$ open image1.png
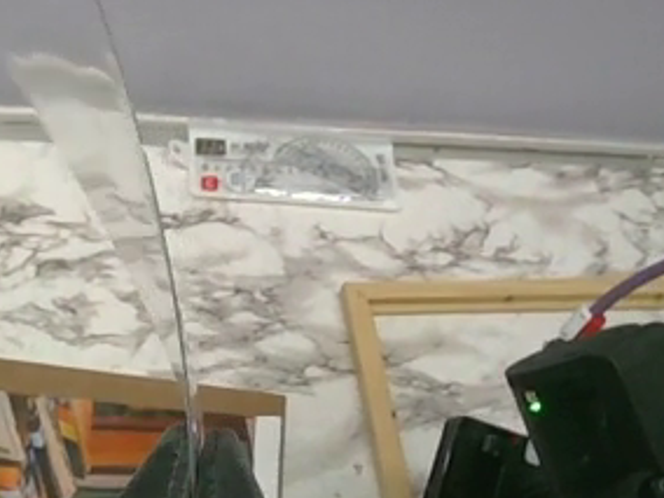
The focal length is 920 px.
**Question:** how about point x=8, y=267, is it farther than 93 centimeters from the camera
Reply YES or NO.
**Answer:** NO.

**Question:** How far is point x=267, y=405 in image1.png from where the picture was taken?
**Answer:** About 63.3 centimeters.

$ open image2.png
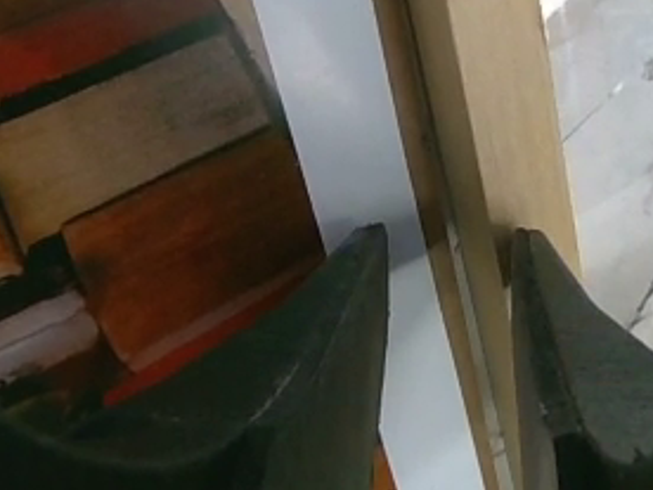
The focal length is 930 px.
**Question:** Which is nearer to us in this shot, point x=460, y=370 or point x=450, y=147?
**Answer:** Point x=450, y=147.

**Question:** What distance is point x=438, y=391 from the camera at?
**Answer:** About 17.2 centimeters.

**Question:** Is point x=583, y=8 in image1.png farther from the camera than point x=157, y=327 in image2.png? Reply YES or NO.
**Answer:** YES.

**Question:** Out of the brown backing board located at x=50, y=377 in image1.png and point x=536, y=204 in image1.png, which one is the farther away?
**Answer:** Point x=536, y=204 in image1.png.

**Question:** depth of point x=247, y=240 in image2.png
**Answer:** About 14.4 centimeters.

